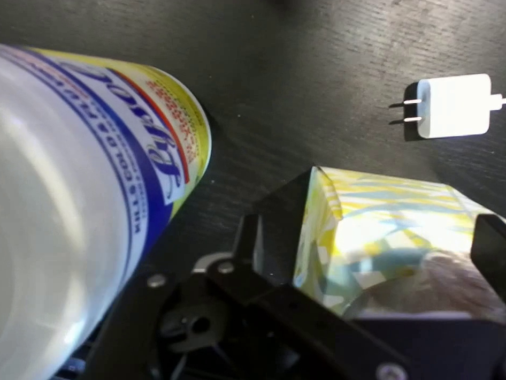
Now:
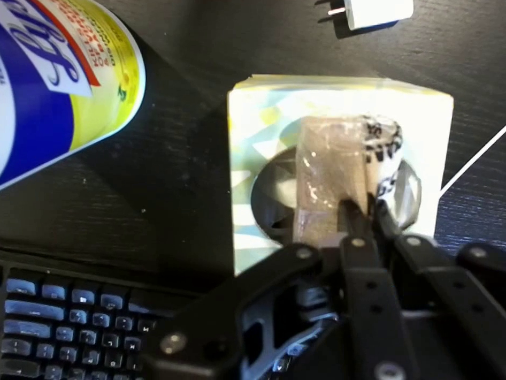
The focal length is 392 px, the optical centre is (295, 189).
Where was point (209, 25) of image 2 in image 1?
[283, 113]
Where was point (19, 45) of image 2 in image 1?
[153, 168]
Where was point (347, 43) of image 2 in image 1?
[414, 146]
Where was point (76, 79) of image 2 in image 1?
[179, 184]
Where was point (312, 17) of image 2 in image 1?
[384, 118]
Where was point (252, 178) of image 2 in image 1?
[343, 304]
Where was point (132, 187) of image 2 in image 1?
[175, 259]
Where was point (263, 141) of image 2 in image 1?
[363, 271]
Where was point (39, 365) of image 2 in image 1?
out of view
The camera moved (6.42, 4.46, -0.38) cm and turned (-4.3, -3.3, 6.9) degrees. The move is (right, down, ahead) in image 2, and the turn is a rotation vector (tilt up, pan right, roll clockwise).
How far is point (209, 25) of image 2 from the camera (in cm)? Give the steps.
Match in image 1: (283, 113)
Lens distortion: small
Corrected for the turn = (283, 113) rotated by (4.3, 3.3, -6.9) degrees = (295, 83)
Parallax in x = 295 - 209 = 86 px
Pixels from centre = 295 - 295 = 0 px
Depth = (focal length × move right - pixels from centre × move ahead) / parallax = (392 × 6.42 - 0 × (-0.38)) / 86 = (2516.64 - 0) / 86 = 2516.64 / 86 = 29.3 cm
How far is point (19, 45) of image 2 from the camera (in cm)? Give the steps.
Match in image 1: (153, 168)
Lens distortion: small
Corrected for the turn = (153, 168) rotated by (4.3, 3.3, -6.9) degrees = (174, 155)
Parallax in x = 174 - 19 = 155 px
Pixels from centre = 174 - 295 = -121 px
Depth = (focal length × move right - pixels from centre × move ahead) / parallax = (392 × 6.42 - (-121) × (-0.38)) / 155 = (2516.64 - 45.98) / 155 = 2470.66 / 155 = 15.9 cm
